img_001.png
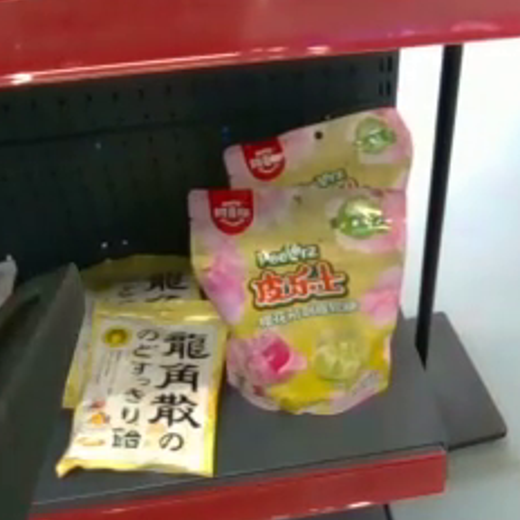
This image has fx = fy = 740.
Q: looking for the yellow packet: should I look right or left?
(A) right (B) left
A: B
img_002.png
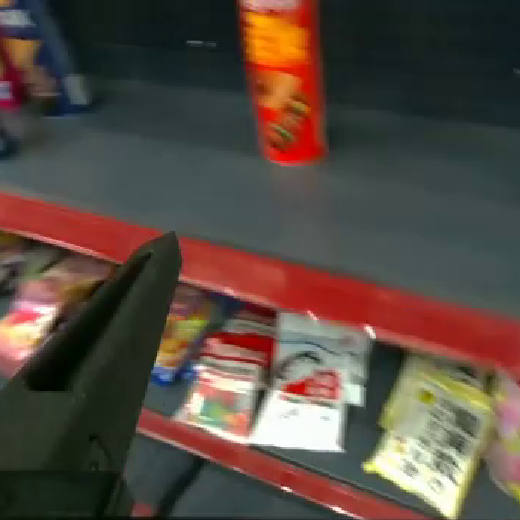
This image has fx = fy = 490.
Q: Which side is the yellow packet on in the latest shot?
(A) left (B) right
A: B
